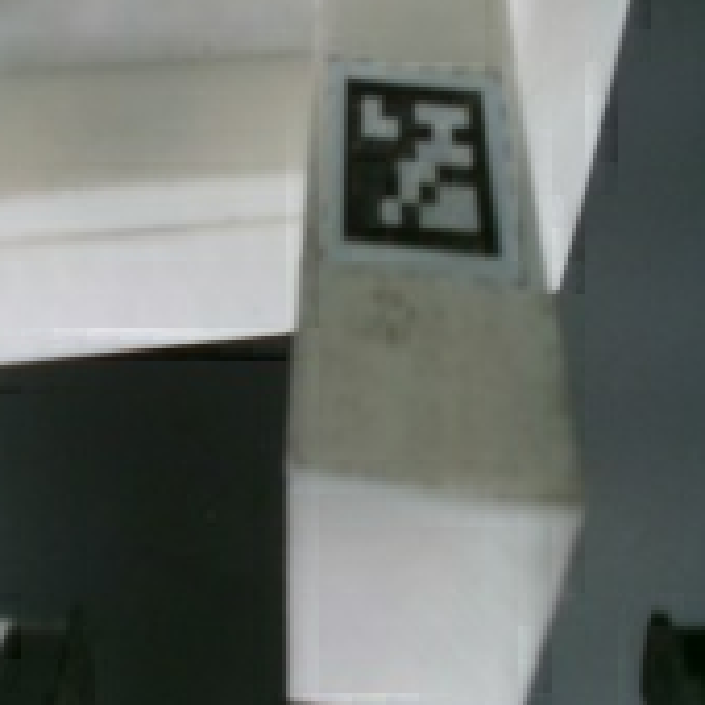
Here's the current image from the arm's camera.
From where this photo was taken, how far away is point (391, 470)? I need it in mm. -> 70
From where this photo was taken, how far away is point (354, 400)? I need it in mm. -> 73
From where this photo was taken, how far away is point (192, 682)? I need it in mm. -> 284
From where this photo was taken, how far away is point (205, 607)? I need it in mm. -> 260
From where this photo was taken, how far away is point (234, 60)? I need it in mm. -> 154
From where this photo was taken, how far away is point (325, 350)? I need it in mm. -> 75
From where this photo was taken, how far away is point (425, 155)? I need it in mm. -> 90
